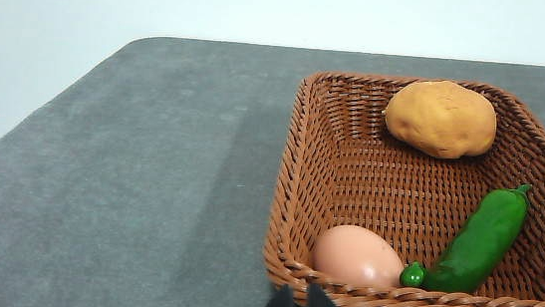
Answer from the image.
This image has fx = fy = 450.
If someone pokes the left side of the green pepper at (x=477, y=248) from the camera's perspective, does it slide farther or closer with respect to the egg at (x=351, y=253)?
farther

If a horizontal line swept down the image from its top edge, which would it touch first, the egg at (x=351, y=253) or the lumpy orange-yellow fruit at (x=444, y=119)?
the lumpy orange-yellow fruit

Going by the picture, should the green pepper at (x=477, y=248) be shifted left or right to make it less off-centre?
left

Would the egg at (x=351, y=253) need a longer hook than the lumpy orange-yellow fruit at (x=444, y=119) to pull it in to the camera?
no

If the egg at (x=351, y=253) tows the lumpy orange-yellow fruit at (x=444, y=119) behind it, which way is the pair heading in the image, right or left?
left

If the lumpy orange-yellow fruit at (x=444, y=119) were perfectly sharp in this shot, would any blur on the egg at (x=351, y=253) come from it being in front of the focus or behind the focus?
in front of the focus

